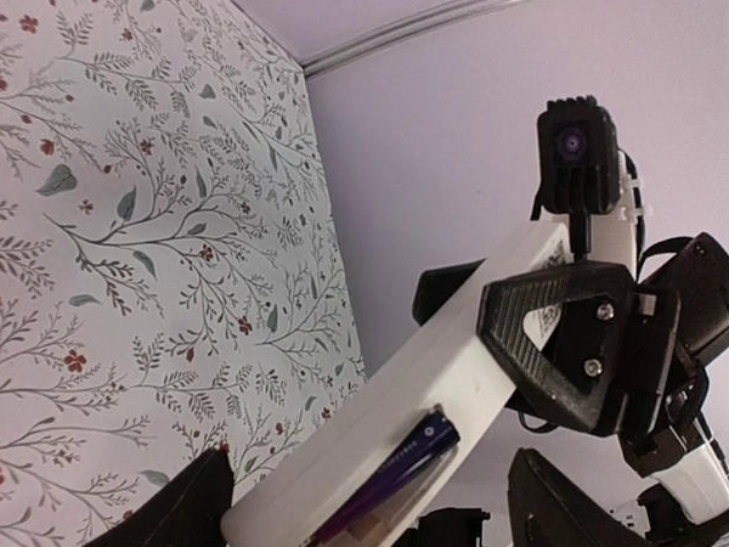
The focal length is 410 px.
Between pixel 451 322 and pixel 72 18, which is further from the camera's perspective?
pixel 72 18

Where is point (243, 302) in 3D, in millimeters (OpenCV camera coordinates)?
(-114, 27, 380)

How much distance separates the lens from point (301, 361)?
0.448 metres

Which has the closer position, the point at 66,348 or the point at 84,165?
the point at 66,348

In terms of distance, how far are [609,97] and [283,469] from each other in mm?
710

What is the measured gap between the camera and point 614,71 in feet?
1.812

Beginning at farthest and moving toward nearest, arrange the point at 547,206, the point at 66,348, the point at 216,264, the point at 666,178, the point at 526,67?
the point at 526,67, the point at 666,178, the point at 216,264, the point at 66,348, the point at 547,206

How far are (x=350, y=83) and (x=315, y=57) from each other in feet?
0.280

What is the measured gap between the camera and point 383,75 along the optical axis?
69.3cm

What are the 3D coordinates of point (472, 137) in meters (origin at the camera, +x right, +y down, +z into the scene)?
(0.174, -0.219, 0.633)

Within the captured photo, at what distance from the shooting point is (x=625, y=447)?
0.227 m

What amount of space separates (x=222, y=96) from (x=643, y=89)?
25.27 inches

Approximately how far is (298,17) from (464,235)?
45.0 cm

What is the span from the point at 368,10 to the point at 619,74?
44.1cm

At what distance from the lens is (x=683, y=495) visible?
0.249 metres

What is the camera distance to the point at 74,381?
0.198m

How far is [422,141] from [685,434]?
0.574m

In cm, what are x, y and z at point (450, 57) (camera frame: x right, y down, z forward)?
(15.0, -37.9, 65.2)

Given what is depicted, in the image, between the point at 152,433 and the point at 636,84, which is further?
the point at 636,84

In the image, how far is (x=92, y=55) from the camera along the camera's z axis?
0.811 feet

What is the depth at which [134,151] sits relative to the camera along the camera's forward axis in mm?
283

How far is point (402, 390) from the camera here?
100 mm

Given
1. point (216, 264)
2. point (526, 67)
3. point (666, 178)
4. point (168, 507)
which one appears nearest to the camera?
point (168, 507)
